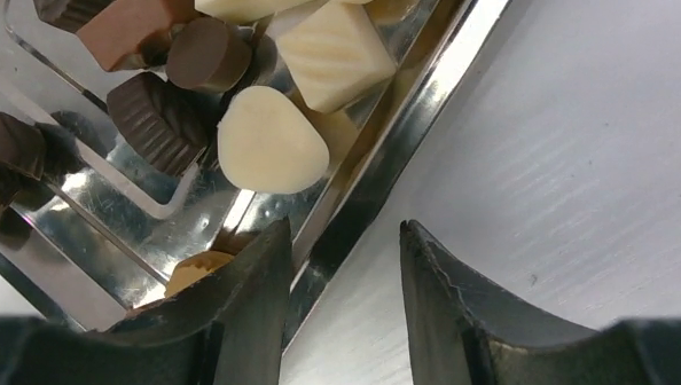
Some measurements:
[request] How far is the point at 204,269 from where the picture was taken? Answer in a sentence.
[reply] From where the picture was taken, the point at 204,269 is about 0.162 m away.
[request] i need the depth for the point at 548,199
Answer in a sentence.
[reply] The picture puts the point at 548,199 at a depth of 0.137 m.
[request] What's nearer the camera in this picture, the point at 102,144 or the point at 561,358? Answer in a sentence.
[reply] Of the point at 102,144 and the point at 561,358, the one in front from the camera's view is the point at 561,358.
